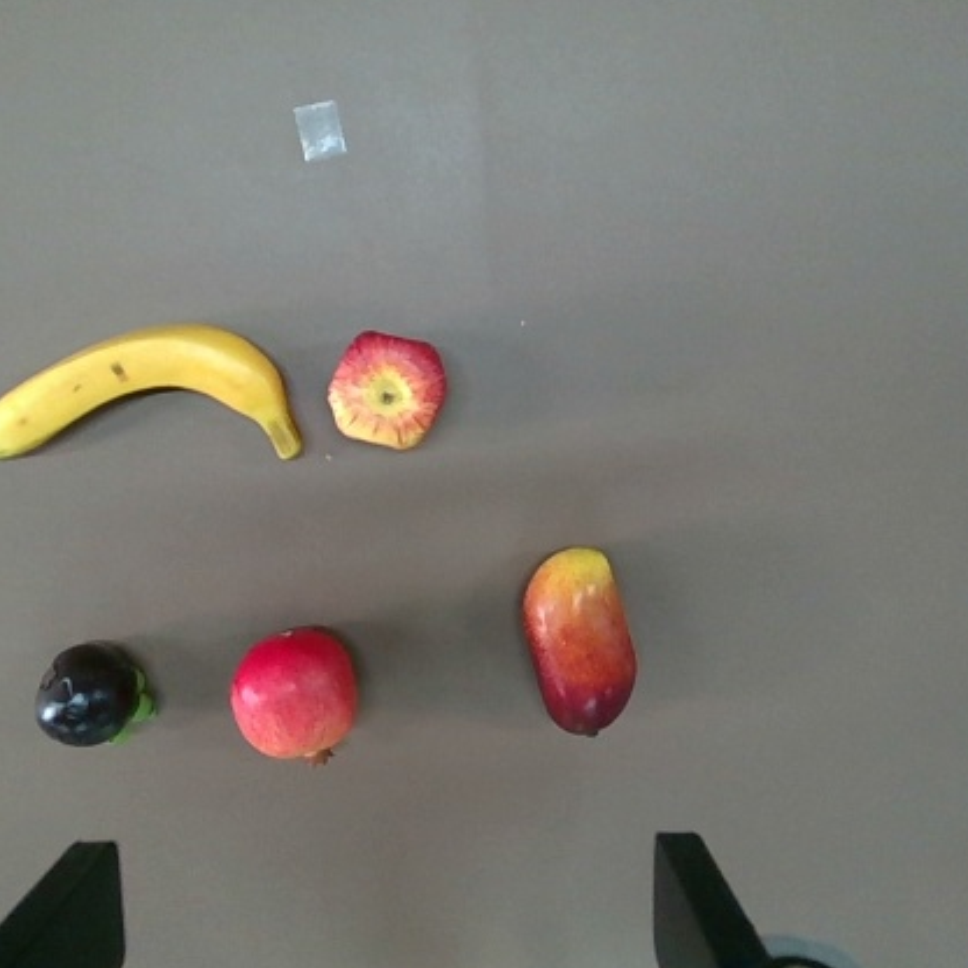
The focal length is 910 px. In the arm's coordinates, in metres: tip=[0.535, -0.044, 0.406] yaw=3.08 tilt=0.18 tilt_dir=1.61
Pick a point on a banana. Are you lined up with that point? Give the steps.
Banana: at (203, 359)
Spot straight below the gripper: (421, 442)
Offset right in the image: about -0.122 m
Offset up in the image: about 0.058 m
Image right, in the arm's axes = (cos(yaw), sin(yaw)) = (cos(3.08), sin(3.08)) = (-0.998, 0.062)
Image up, in the arm's axes = (-sin(yaw), cos(yaw)) = (-0.062, -0.998)
Move = offset right * image right + offset up * image up = -0.122 * (-0.998, 0.062) + 0.058 * (-0.062, -0.998) = (0.118, -0.065) m
Target = tip + move = (0.535, -0.044) + (0.118, -0.065) = (0.653, -0.109) m
Distance to move = sqrt(0.118^2 + (-0.065)^2) = 0.135 m
Lined up (within 0.02 m)? 0.135 >= 0.02, so no
